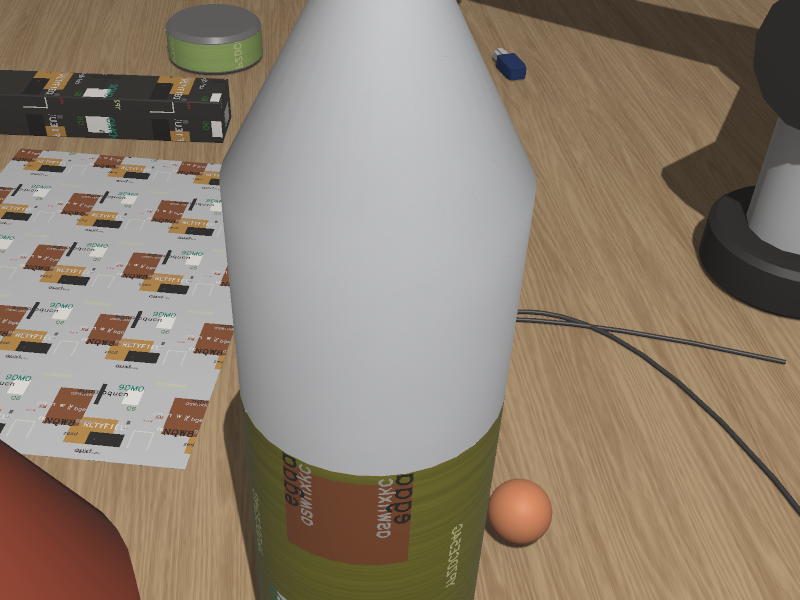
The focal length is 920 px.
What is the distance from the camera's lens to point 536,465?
48.2 centimetres

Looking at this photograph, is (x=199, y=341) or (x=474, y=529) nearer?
(x=474, y=529)

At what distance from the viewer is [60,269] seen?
59.5 cm

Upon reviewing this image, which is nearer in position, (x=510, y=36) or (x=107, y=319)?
(x=107, y=319)

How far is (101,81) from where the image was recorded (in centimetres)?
72.8

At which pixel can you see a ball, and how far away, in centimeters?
[519, 511], 42.4 centimeters

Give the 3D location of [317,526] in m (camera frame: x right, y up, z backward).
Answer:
(-0.026, -0.072, -0.293)

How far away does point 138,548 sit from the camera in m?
0.433

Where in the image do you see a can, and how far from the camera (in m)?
[214, 39], 0.801 m

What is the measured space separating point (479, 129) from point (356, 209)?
37mm

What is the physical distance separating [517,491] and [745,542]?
118mm

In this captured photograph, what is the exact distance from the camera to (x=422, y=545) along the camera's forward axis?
0.300m

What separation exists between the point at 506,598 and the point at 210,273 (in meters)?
0.291

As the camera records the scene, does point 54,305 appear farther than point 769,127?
No

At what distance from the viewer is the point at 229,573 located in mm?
424

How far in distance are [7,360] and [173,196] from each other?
0.614 feet

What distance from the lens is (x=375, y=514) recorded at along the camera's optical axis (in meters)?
0.284

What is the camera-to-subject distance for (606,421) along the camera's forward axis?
50.9cm

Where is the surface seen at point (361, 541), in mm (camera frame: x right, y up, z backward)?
(-12, -76, -292)
